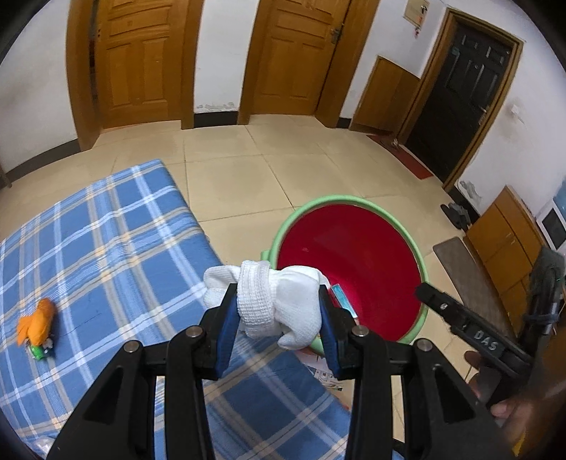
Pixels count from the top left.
the blue plaid table at [104, 255] distance from viewpoint = 19 centimeters
the spot at pixel [242, 117] distance from viewpoint = 159 centimeters
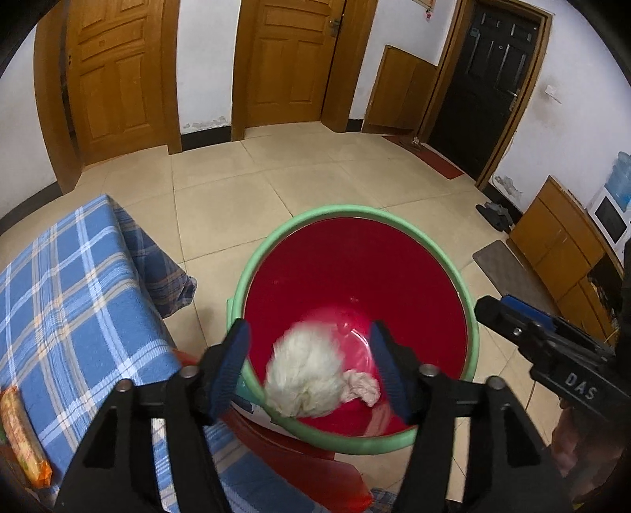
the spot at pixel [193, 439] distance from viewpoint = 4 centimeters
the red stool at [300, 465] distance from viewpoint = 20 centimeters
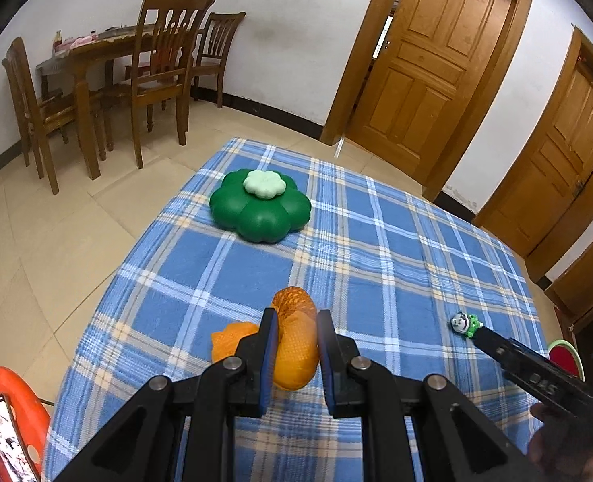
the spot at pixel [504, 168] distance from viewpoint = 121 centimeters
the spot at pixel [407, 313] distance from viewpoint = 20 centimeters
